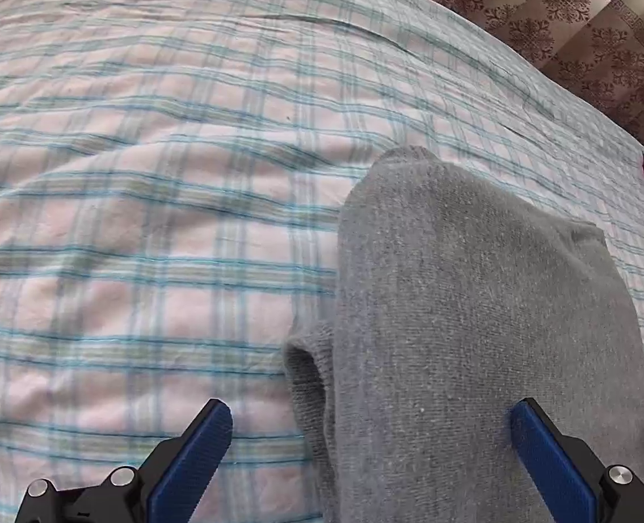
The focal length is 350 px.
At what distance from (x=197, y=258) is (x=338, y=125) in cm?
12.5

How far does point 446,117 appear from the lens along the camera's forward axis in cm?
26.7

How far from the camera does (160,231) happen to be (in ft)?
0.44

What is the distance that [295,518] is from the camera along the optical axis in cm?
10.3

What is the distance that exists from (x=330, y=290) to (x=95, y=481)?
12.4cm

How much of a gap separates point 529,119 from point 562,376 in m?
0.36

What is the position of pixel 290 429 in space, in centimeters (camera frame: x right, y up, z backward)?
(-1.3, -6.2, -12.0)

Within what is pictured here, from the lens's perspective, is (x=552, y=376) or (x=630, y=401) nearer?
(x=552, y=376)

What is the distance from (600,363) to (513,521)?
0.348 feet

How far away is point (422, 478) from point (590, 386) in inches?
4.61

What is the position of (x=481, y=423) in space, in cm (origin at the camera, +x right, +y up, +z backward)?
(4.6, -4.6, -8.6)

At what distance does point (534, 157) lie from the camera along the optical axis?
0.987 feet

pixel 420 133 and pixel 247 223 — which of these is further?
pixel 420 133

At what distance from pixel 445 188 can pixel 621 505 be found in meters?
0.11

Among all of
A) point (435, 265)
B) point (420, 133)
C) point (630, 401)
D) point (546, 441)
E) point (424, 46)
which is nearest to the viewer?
point (546, 441)

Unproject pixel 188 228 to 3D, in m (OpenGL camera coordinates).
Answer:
(-0.057, 0.015, -0.141)

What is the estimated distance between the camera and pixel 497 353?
0.320 ft

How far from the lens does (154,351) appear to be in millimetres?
115

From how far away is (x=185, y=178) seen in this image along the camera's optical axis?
14.8 centimetres

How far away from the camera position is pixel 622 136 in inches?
19.85

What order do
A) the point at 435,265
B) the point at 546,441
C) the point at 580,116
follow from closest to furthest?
the point at 546,441, the point at 435,265, the point at 580,116

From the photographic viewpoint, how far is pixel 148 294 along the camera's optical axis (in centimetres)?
12.3

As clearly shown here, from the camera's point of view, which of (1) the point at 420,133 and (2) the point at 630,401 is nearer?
(2) the point at 630,401
